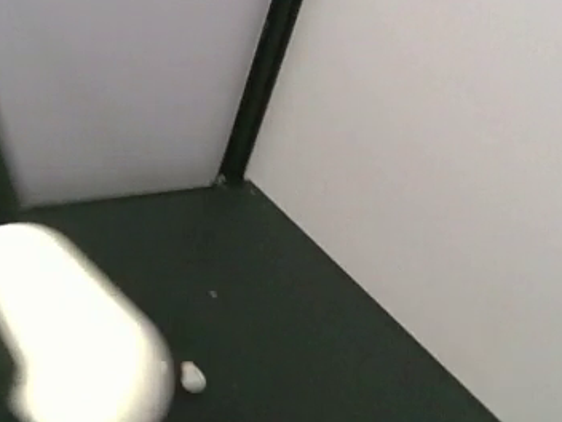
The estimated depth of the spot at [217, 125] from the camera is 38.4 in.
Taking depth into account, the spot at [457, 184] and the spot at [173, 298] are 12.9 in apart.
In camera coordinates, the spot at [31, 93] has a depth of 29.9 in.
The distance between the lens and the spot at [16, 39] is 28.1 in.
The vector from the spot at [16, 39] to the spot at [31, 93] has a length of 2.7 in.
The photo places the spot at [457, 184] at a depth of 30.0 in.
From the viewpoint of this photo, the spot at [503, 251] is 28.7 in away.
Judging by eye, the spot at [56, 125] is 31.7 in from the camera.
